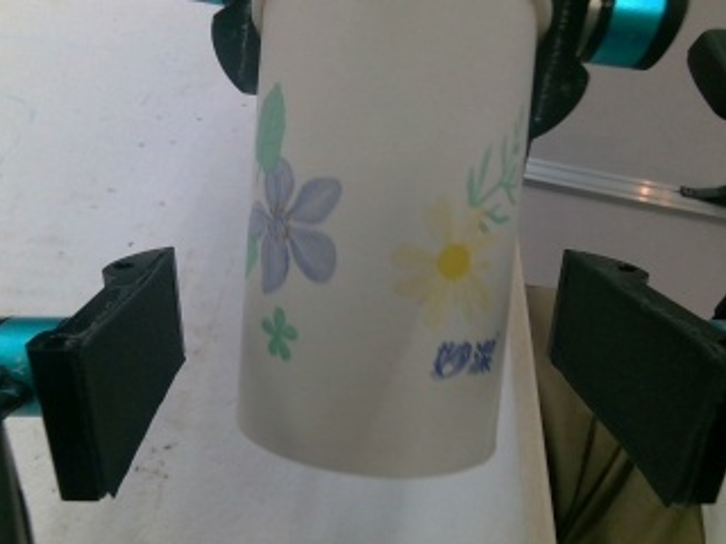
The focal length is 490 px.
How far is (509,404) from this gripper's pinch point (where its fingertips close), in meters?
0.137

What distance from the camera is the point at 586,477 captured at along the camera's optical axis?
31.7 cm

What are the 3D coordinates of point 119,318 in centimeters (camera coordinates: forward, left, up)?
(7.7, 3.9, -0.8)

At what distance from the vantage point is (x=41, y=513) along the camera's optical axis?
0.174 metres

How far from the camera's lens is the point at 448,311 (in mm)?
82

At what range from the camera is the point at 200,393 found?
209 millimetres

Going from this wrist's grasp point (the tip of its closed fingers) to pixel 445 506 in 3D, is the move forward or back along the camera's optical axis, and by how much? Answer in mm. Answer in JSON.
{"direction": "forward", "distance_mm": 81}

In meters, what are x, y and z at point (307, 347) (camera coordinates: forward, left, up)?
(0.091, 0.010, -0.014)

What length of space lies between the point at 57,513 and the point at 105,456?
14.3cm

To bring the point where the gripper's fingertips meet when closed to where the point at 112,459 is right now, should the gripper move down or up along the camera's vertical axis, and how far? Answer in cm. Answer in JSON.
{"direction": "down", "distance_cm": 2.2}

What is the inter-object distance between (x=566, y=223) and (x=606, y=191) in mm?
166

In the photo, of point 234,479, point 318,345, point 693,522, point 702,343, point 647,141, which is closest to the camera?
point 702,343

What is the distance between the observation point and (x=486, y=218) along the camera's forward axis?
9.2 cm

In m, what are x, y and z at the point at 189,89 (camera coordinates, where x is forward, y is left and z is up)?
(0.339, 0.123, 0.129)

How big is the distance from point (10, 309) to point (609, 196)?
4.172 ft

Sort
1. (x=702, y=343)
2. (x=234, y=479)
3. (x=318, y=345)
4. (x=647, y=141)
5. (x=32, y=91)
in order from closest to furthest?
(x=702, y=343)
(x=318, y=345)
(x=234, y=479)
(x=32, y=91)
(x=647, y=141)

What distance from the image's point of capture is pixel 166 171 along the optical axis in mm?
288

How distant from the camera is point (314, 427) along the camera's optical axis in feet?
0.301

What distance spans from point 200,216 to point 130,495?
14.7cm

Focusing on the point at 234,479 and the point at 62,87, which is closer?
the point at 234,479

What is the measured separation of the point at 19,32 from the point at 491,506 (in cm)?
45.8

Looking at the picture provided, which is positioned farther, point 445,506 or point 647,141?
point 647,141

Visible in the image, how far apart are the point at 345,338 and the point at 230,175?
23.6cm

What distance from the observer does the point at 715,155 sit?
4.429 feet

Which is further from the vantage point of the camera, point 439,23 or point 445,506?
point 445,506

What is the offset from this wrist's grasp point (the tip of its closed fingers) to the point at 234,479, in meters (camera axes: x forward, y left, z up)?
(0.077, 0.051, -0.075)

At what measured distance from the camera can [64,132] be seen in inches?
11.80
